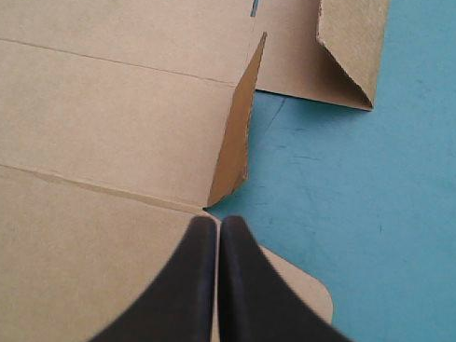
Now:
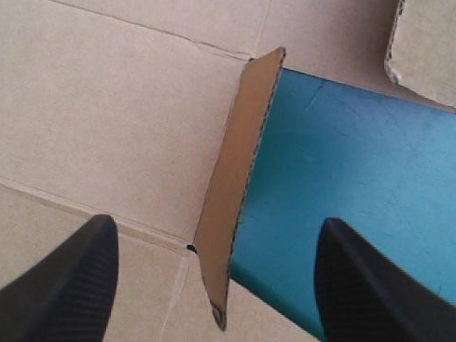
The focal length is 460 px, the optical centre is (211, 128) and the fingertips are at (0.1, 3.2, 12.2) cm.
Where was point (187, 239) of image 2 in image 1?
[203, 203]
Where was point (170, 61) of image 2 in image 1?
[185, 90]
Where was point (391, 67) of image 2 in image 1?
[318, 38]
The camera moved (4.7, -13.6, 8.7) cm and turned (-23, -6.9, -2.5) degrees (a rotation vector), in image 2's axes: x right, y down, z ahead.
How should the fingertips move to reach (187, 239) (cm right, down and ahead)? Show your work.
Same point in image 1: (203, 203)
Lens distortion: small
With the camera's turn undone = (203, 203) rotated by (23, 6.9, 2.5) degrees = (260, 16)
Shift in y = 16 - 239 = -223 px
Pixels from centre = 16 - 128 = -112 px
Depth = (focal length * move down - pixels from centre * move ahead) / shift = (460 * (-13.6) - (-112) * 8.7) / (-223) = (-6256 - (-974.4)) / (-223) = -5281.6 / (-223) = 23.7 cm
Right of the camera = (x - centre x) * depth / focal length = (187 - 211) * 23.7 / 460 = -1.2 cm
Down from the camera = (y - centre y) * depth / focal length = (239 - 128) * 23.7 / 460 = 5.7 cm
Offset = (right, down, depth) - fingertips = (-1.2, 5.7, 23.7) - (0.1, 3.2, 12.2) = (-1.3, 2.5, 11.5) cm
Would the fingertips close on that exact spot? no
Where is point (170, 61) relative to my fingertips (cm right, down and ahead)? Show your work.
Same point in image 1: (185, 90)
Lens distortion: small
With the camera's turn undone = (185, 90) rotated by (23, 6.9, 2.5) degrees = (248, -114)
Shift in y = -114 - 61 = -175 px
Pixels from centre = -114 - 128 = -242 px
Depth = (focal length * move down - pixels from centre * move ahead) / shift = (460 * (-13.6) - (-242) * 8.7) / (-175) = (-6256 - (-2105.4)) / (-175) = -4150.6 / (-175) = 23.7 cm
Right of the camera = (x - centre x) * depth / focal length = (170 - 211) * 23.7 / 460 = -2.1 cm
Down from the camera = (y - centre y) * depth / focal length = (61 - 128) * 23.7 / 460 = -3.5 cm
Offset = (right, down, depth) - fingertips = (-2.1, -3.5, 23.7) - (0.1, 3.2, 12.2) = (-2.2, -6.7, 11.5) cm
Would the fingertips close on that exact spot? no
